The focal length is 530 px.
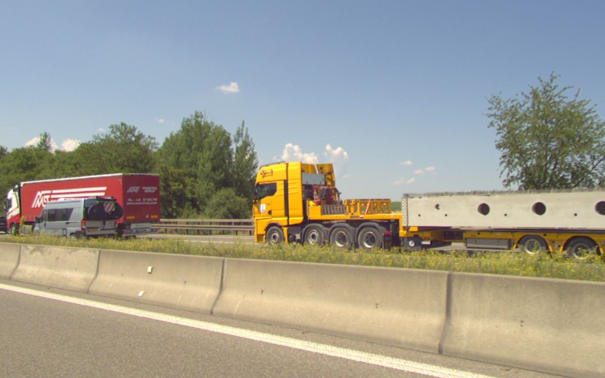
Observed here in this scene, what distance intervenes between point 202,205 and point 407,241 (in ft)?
143

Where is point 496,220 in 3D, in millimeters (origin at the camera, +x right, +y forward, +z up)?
(6172, 17232, -991)

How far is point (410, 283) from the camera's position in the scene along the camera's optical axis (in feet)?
19.3

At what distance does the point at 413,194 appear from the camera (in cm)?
1926

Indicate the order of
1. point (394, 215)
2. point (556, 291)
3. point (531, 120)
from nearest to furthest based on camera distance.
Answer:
point (556, 291), point (394, 215), point (531, 120)

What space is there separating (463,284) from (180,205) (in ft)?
187

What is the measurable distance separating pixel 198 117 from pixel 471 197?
5342cm

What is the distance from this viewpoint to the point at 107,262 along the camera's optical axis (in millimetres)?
9751

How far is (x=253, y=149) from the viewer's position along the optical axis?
6863cm

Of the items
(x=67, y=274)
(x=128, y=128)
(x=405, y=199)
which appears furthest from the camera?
(x=128, y=128)

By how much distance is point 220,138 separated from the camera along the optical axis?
220ft

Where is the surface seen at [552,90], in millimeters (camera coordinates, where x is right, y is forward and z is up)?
(13692, 29976, 5226)

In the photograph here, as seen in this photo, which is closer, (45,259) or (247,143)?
(45,259)

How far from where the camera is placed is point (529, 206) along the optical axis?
54.5ft

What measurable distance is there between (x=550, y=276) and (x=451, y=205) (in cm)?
1340

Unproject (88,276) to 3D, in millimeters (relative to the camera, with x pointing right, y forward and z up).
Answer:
(-4133, 10089, -1628)

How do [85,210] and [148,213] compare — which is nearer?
[85,210]

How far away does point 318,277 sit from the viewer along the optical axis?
666 cm

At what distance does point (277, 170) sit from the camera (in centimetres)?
2379

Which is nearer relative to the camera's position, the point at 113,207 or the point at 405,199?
the point at 405,199

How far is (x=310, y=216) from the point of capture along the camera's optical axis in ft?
73.0

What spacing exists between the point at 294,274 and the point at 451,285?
7.04ft

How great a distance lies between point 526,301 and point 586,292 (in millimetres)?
511
